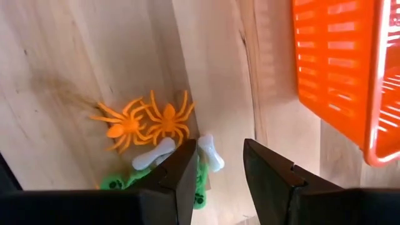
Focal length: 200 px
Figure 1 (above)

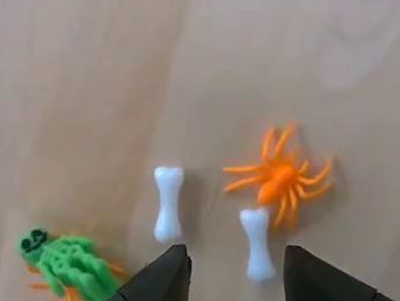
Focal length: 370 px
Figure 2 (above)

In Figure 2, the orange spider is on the right.
